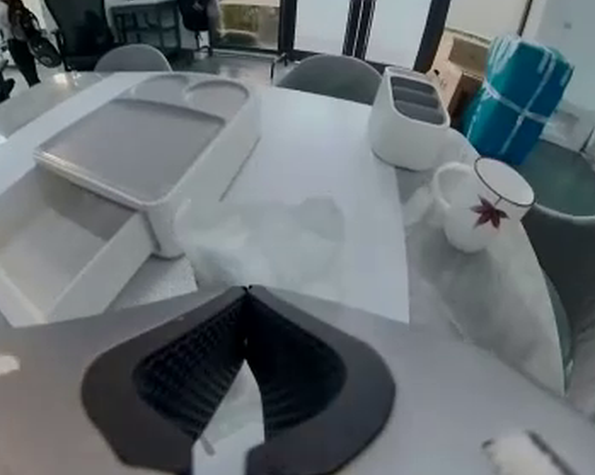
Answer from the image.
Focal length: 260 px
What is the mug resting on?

the table

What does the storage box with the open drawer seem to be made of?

plastic

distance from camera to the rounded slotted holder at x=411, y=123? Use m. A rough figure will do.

About 0.31 metres

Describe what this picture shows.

A black gripper faces a table holding a white storage box with an open drawer, a white compartment holder and a mug with a red leaf design, with chairs and glass doors behind.

